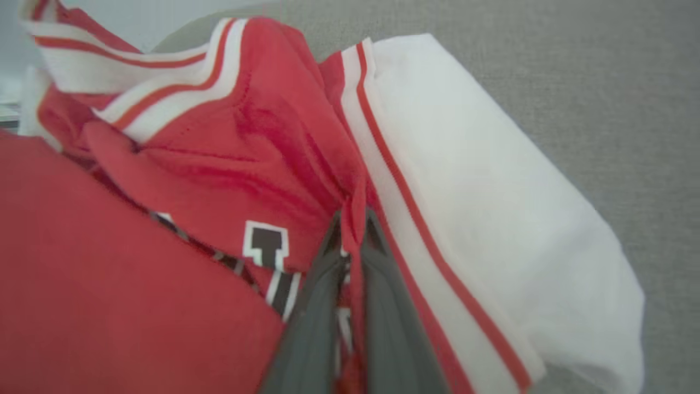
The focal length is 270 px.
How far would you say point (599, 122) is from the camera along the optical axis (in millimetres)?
102

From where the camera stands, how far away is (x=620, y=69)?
0.107m

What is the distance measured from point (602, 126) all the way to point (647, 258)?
0.171 feet

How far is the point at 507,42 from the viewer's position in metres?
0.118

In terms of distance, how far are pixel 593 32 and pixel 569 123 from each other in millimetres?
53

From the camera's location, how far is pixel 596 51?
0.111 metres

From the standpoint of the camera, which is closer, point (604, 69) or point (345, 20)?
point (604, 69)

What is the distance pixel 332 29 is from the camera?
0.470 ft

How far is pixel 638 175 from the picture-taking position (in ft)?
0.310

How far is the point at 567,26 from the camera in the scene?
0.384 ft

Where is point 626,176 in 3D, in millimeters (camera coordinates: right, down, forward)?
(104, -13, 95)

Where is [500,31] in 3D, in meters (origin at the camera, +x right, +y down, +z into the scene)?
(0.070, -0.084, 0.121)

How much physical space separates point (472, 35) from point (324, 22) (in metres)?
0.080

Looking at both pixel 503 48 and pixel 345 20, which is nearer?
pixel 503 48

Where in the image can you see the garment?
(273,164)

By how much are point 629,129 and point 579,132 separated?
0.020 meters

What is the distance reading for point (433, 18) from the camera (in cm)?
13.1
